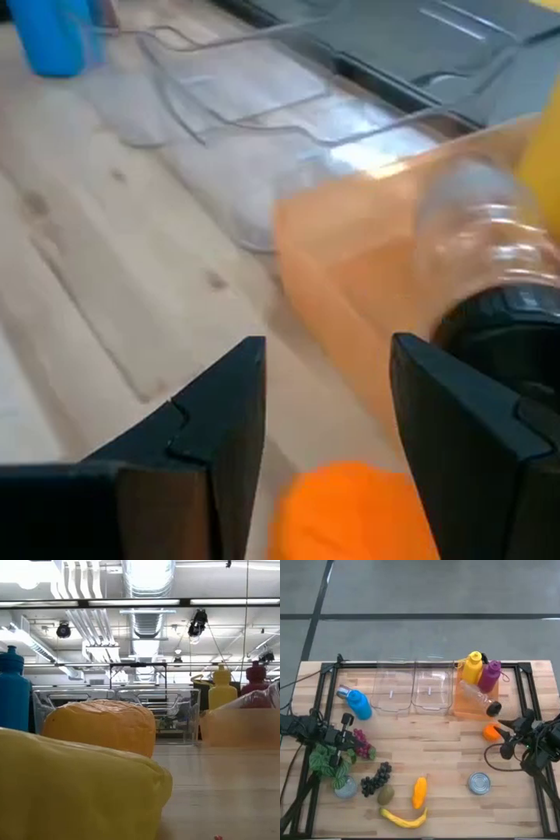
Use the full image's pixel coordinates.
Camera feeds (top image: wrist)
Quick one: is the orange at x=356, y=506 leftward of the tool tip?
no

How far is the orange at x=356, y=506 in front of your fingers, counting only the direction they point? In cm, please. Use a full sentence.
Ignoring sideways offset, the orange at x=356, y=506 is ahead of the fingertips along the gripper's axis by 5.5 cm.

